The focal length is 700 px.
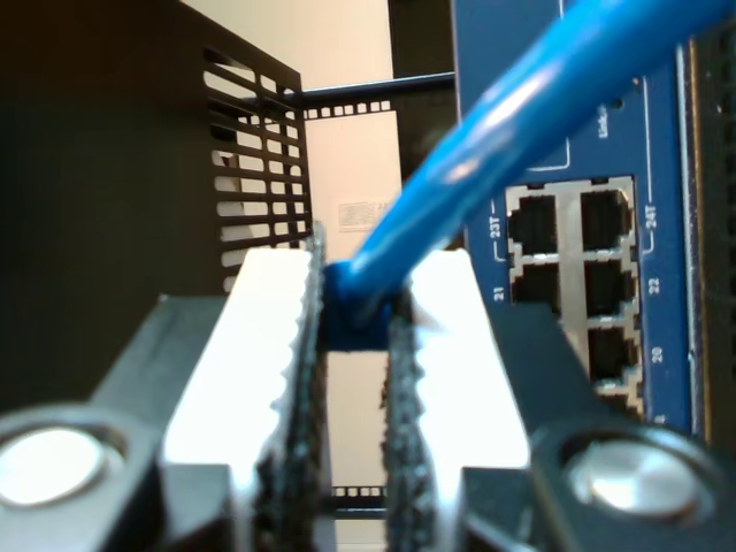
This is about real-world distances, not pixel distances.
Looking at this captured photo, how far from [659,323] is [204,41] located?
0.991ft

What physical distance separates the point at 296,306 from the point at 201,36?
319 mm

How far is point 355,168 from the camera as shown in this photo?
2.388 metres

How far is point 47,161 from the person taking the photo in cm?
24.7

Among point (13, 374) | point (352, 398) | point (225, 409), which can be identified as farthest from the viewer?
point (352, 398)

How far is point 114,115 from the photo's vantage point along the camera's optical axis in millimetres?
288

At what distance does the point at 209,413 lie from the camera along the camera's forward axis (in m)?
0.072

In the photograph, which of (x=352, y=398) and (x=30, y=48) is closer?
(x=30, y=48)

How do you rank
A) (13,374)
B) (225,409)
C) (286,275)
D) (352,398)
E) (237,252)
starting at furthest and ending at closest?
(352,398), (237,252), (13,374), (286,275), (225,409)

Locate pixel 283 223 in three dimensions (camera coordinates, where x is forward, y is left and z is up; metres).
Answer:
(0.493, 0.065, 0.035)

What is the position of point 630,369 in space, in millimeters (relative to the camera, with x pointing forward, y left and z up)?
(153, -55, -21)

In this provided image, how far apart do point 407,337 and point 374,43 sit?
99.56 inches

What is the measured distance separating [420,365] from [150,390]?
1.17 inches

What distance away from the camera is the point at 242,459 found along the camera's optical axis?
0.066 m

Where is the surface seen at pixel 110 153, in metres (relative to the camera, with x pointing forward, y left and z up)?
(0.285, 0.107, 0.048)

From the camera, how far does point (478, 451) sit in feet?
0.220

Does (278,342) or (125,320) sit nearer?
(278,342)

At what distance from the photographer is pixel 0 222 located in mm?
225

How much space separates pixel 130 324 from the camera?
29.0cm

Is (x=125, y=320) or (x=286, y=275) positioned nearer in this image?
(x=286, y=275)

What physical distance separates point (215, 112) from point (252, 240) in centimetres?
8.0

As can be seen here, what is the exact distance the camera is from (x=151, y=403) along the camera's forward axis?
0.240 feet

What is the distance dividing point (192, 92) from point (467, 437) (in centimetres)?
32.4
